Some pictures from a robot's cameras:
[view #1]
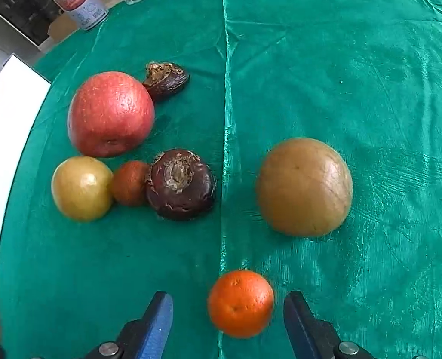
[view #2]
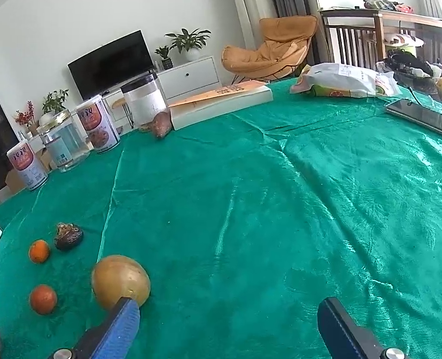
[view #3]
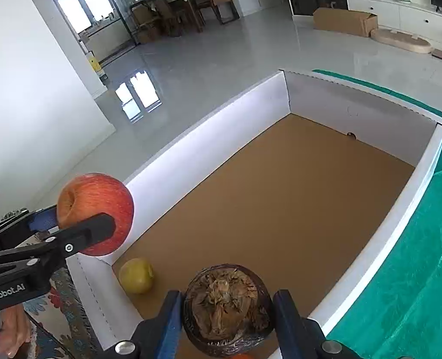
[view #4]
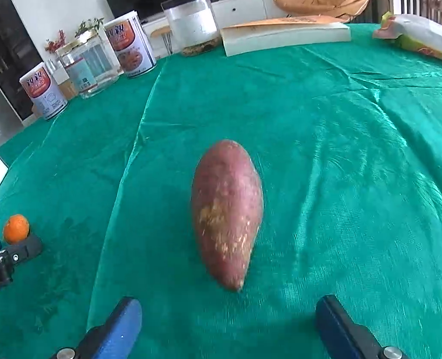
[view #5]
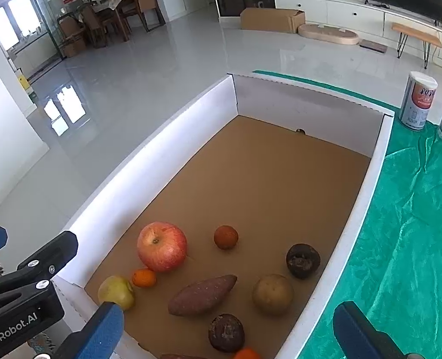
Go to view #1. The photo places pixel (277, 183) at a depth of 111 mm.
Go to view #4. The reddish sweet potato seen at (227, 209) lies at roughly 123 mm from the camera.
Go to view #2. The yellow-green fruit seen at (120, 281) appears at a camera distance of 172 mm.
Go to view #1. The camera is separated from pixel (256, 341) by 118 mm.
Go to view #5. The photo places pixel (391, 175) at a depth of 375 mm.
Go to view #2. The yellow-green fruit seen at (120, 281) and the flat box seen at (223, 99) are 410 mm apart.
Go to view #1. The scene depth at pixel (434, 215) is 111 mm.
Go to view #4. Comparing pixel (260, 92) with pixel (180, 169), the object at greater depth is pixel (260, 92).
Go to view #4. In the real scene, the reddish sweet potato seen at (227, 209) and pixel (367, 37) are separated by 435 mm, point to point.
